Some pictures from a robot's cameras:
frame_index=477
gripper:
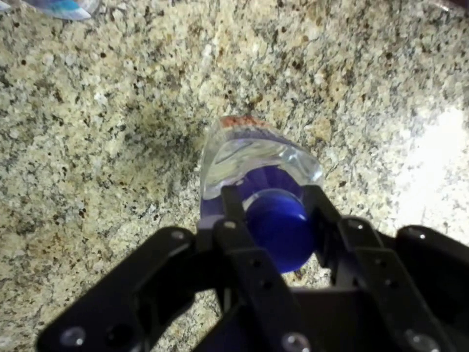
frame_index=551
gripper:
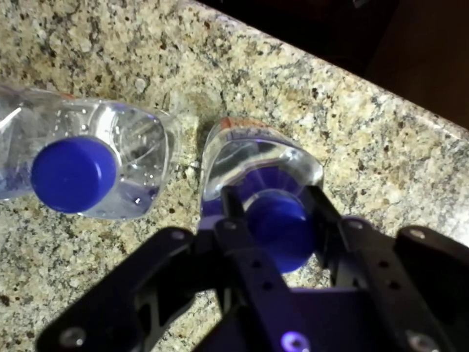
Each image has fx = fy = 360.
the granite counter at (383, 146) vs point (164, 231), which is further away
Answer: The granite counter at (383, 146)
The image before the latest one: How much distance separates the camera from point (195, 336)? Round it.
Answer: 41 centimeters
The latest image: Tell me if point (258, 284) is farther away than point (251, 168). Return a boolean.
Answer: False
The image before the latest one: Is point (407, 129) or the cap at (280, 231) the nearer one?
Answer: The cap at (280, 231)
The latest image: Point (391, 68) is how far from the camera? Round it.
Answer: 89 centimeters
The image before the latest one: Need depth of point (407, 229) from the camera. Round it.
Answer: 13 centimeters
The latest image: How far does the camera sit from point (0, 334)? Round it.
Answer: 33 centimeters
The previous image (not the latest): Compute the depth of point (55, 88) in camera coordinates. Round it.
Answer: 33 centimeters
